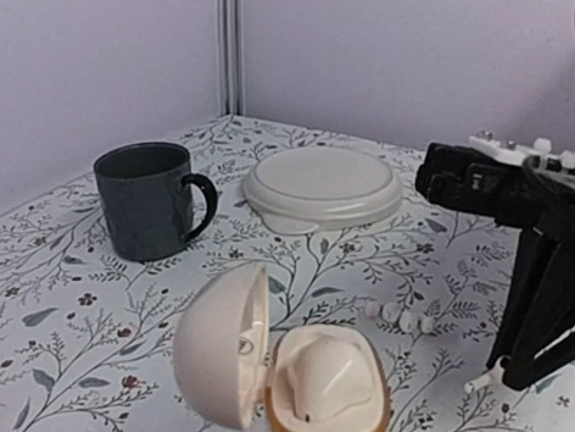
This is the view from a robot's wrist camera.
If I'm looking through this camera, how far away is the point at (403, 382)?
approx. 31.0cm
Am I right that the point at (414, 140) is closer to the camera than the point at (331, 248), or not?
no
What distance is there between the point at (403, 382) and the point at (406, 228)?
approx. 21.6cm
what is distance of the point at (324, 61) to the camera
approx. 78.1cm
If I drew a straight line from the point at (414, 140) to the point at (124, 310), how long would it be?
approx. 53.5cm
What depth would a depth sensor at the camera report for the point at (124, 310)?
approx. 38.1cm
Is the point at (98, 232) less than 80cm away from where the picture was taken?
yes
